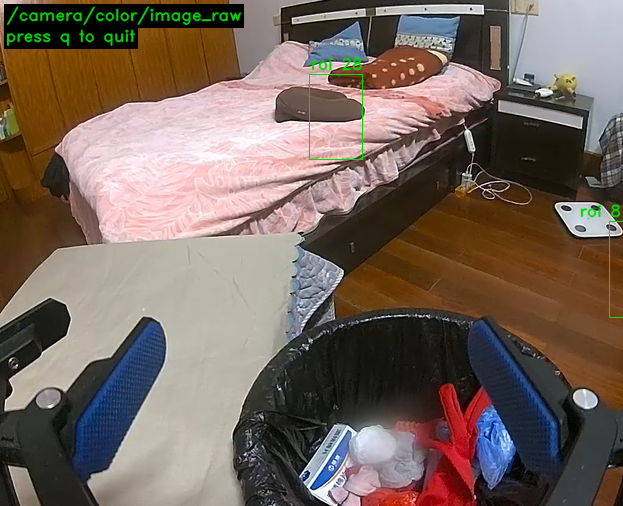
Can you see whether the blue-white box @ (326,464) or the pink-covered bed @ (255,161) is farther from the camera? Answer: the pink-covered bed
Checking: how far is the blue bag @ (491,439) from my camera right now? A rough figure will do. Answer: 13 in
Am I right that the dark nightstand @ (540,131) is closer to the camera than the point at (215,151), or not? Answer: nope
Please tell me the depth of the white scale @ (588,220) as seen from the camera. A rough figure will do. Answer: 52 in
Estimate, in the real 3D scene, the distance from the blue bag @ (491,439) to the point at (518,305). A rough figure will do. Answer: 34 in
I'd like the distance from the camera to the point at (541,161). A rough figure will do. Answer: 60 in
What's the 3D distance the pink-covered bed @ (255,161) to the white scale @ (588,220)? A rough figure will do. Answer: 56 in
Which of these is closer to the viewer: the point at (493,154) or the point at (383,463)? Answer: the point at (383,463)
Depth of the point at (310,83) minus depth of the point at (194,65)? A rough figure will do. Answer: -51 in
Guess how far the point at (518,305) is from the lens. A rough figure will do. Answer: 42 in
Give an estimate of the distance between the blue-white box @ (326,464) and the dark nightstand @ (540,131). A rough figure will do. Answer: 67 in
